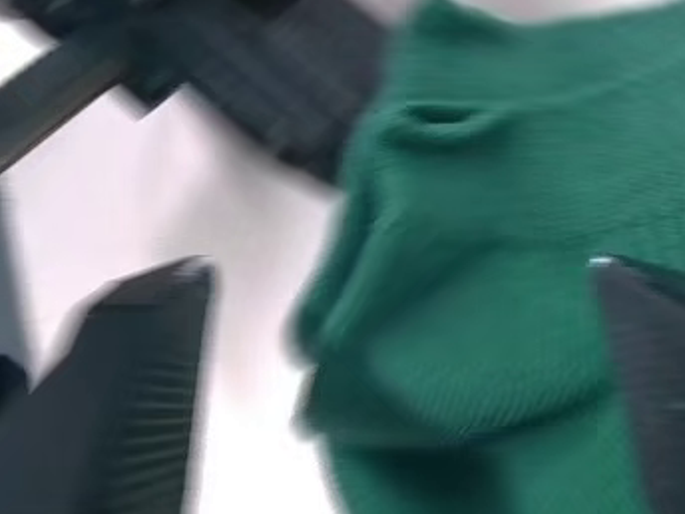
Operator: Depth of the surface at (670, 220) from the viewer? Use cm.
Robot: The camera is 12.0cm from the surface at (670, 220).
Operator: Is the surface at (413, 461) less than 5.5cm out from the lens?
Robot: no
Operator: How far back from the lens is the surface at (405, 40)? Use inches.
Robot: Roughly 5.3in from the viewpoint.
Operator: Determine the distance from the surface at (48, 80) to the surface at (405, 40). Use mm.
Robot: About 68mm.
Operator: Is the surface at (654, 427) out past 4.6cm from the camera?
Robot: yes
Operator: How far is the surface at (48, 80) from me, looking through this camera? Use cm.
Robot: It's 14.7cm away.
